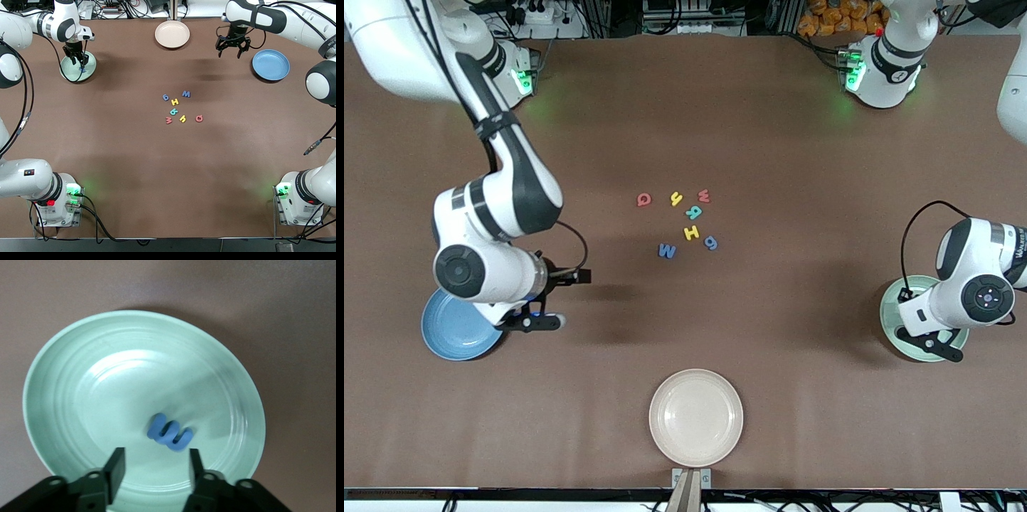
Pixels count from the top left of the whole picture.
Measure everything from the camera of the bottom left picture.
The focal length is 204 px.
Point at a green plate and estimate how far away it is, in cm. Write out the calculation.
Pixel: (105, 339)
Edges: (23, 411), (263, 411)
Size in the image = 263 - 23 = 240 px
True size: about 19.2 cm
Depth = focal length * true size / size in the image = 204 * 19.2 / 240 = 16.3 cm
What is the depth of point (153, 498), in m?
0.21
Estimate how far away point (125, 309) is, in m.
0.16
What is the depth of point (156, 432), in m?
0.18
